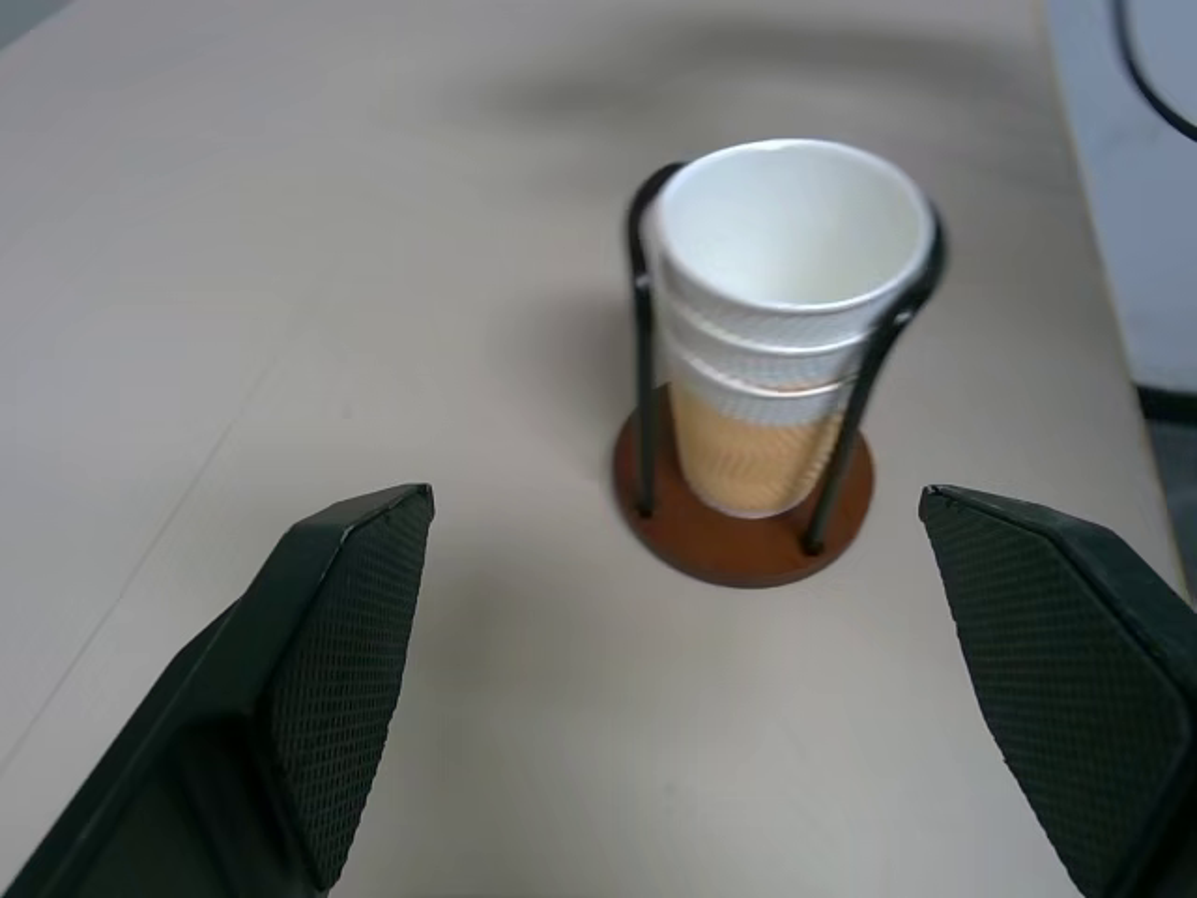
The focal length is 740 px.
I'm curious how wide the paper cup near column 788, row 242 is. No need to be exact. 7 cm, roughly.
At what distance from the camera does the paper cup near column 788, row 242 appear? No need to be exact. Close to 23 cm.
